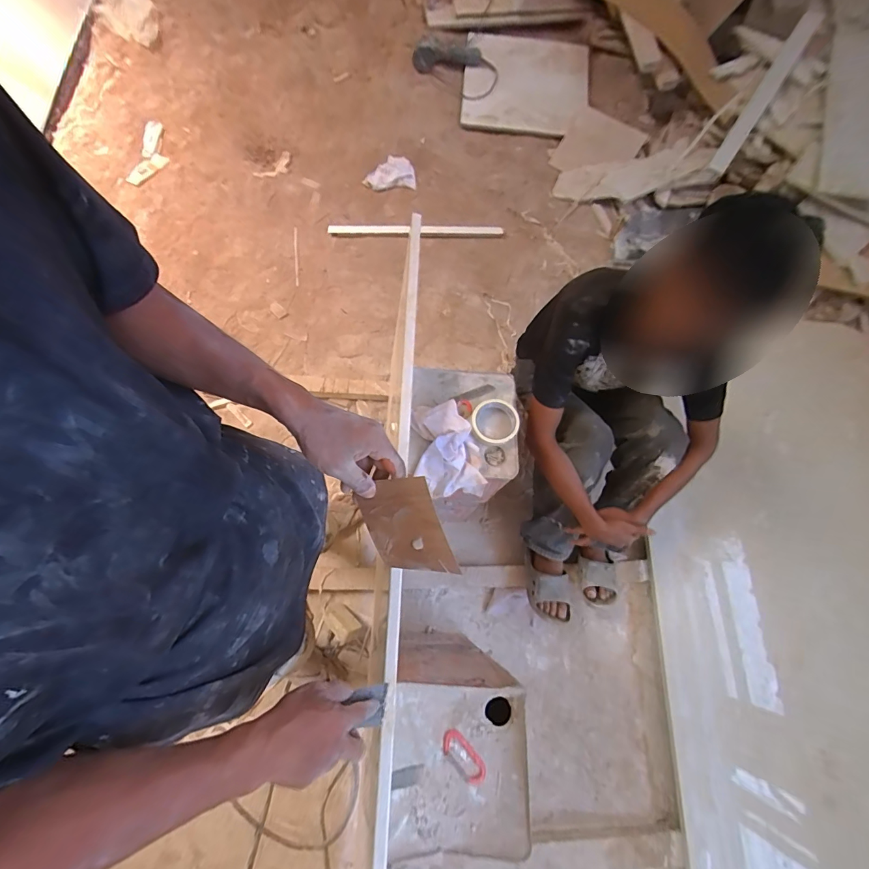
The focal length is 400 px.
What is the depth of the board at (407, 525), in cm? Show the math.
Opposite edges: (354, 496), (459, 572)
Real span ≈ 14.1 cm
Span in pixels = √((459 - 354)² + (572 - 496)²) = 130 px
Depth = focal length × real span / span in pixels = 400 × 14.1 / 130 = 43.4 cm
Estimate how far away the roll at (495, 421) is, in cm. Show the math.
Opposite edges: (469, 422), (520, 422)
Real span ≈ 10.1 cm
Span in pixels = 520 - 469 = 51 px
Depth = focal length × real span / span in pixels = 400 × 10.1 / 51 = 79.2 cm
